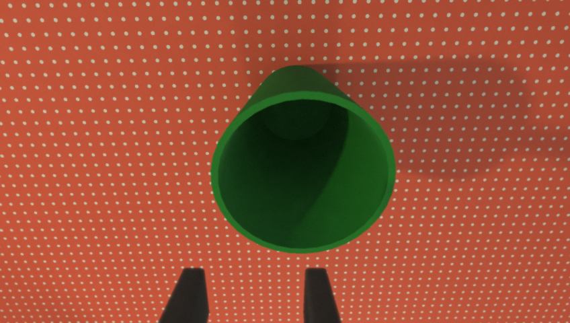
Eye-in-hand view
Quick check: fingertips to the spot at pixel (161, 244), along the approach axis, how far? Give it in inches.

6 in.

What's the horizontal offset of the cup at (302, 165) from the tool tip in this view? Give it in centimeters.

Right by 2 cm.

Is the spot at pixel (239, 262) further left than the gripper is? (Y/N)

Y.

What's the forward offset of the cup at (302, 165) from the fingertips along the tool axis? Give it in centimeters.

12 cm.

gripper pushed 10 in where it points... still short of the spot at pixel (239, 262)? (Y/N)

N.

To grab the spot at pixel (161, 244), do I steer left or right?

Left.

